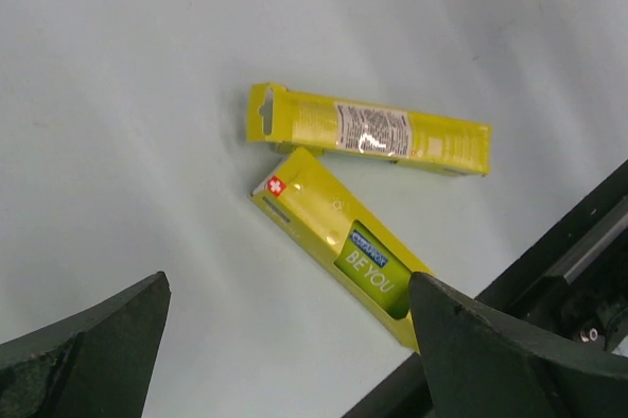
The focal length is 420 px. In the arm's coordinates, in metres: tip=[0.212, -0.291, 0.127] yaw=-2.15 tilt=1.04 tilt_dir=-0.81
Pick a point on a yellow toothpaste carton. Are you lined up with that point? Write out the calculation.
Yellow toothpaste carton: pixel (284, 118)
Going straight down, the gripper lands at: (222, 282)
Gap right in the picture ≈ 0.028 m
Gap up in the picture ≈ 0.096 m
Picture right, in the arm's axes = (cos(yaw), sin(yaw)) = (cos(-2.15), sin(-2.15)) = (-0.547, -0.837)
Picture up, in the arm's axes = (-sin(yaw), cos(yaw)) = (0.837, -0.547)
Move = gap right · picture right + gap up · picture up = 0.028 · (-0.547, -0.837) + 0.096 · (0.837, -0.547) = (0.065, -0.076) m
Goal = tip + move = (0.212, -0.291) + (0.065, -0.076) = (0.277, -0.367) m
Distance to move = √(0.065² + (-0.076)²) = 0.100 m
Lined up (within 0.02 m)? 0.100 ≥ 0.02, so no
